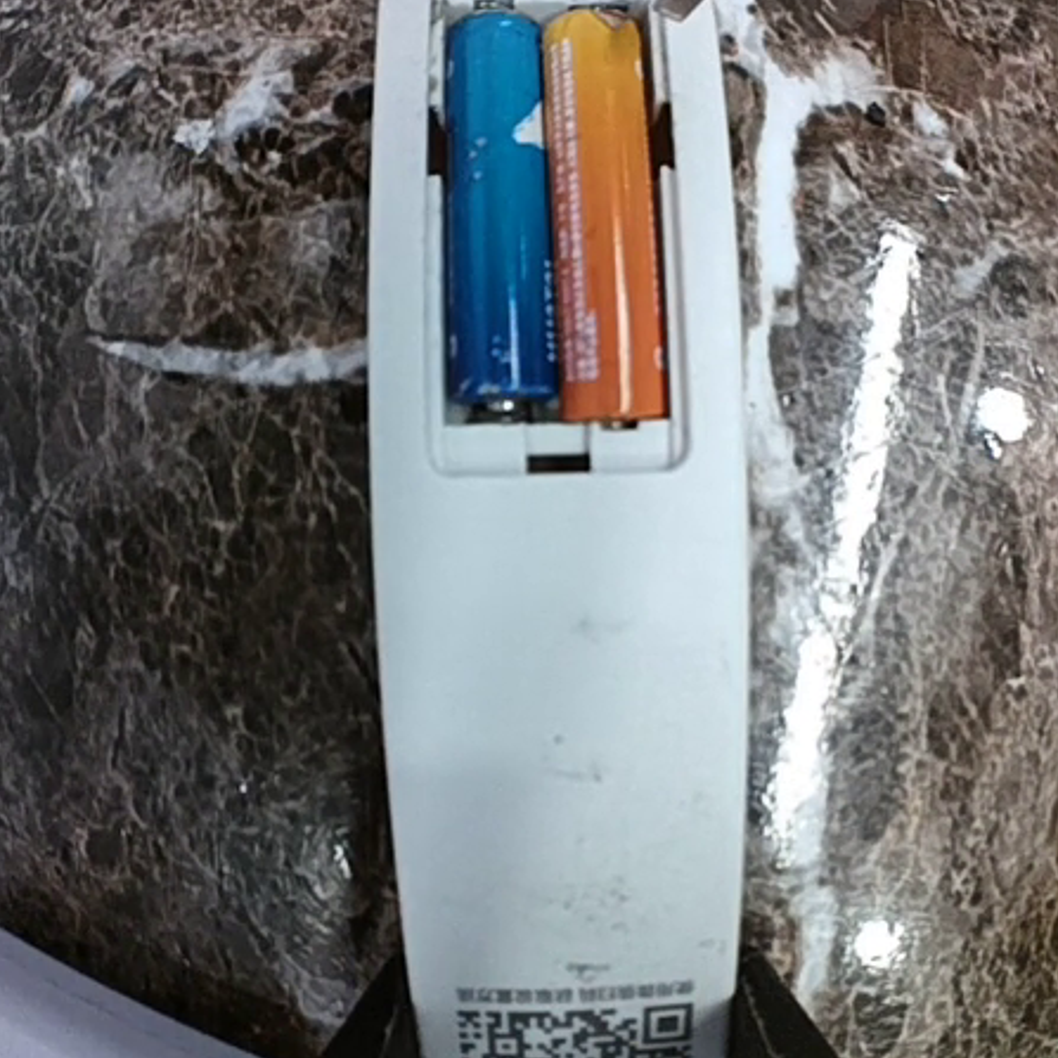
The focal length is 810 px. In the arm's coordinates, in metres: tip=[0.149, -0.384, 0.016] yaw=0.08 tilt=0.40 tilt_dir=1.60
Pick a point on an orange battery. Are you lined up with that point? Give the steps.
Orange battery: pixel (595, 79)
Going straight down, the gripper lands at: (575, 970)
Error right in the picture ≈ 0.003 m
Error up in the picture ≈ 0.101 m
Picture right, in the arm's axes = (cos(yaw), sin(yaw)) = (cos(0.08), sin(0.08)) = (0.997, 0.080)
Picture up, in the arm's axes = (-sin(yaw), cos(yaw)) = (-0.080, 0.997)
Move = error right * picture right + error up * picture up = 0.003 * (0.997, 0.080) + 0.101 * (-0.080, 0.997) = (-0.005, 0.101) m
New position = tip + move = (0.149, -0.384) + (-0.005, 0.101) = (0.144, -0.283) m
Distance to move = sqrt((-0.005)^2 + 0.101^2) = 0.101 m
Lined up (within 0.02 m)? 0.101 >= 0.02, so no
